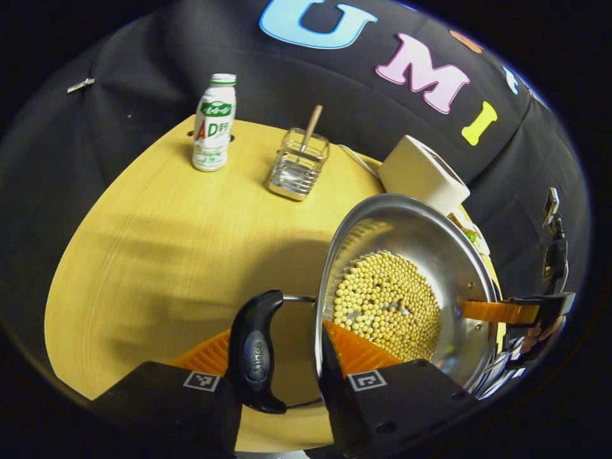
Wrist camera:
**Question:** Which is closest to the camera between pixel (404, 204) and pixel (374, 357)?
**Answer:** Pixel (374, 357).

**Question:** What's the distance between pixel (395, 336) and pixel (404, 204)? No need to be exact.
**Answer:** 6 in.

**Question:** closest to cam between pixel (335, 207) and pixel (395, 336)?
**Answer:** Pixel (395, 336).

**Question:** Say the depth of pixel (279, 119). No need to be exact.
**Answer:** 22 in.

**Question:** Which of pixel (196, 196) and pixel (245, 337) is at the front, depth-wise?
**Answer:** Pixel (245, 337).

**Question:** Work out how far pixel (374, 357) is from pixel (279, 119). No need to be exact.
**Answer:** 27 in.

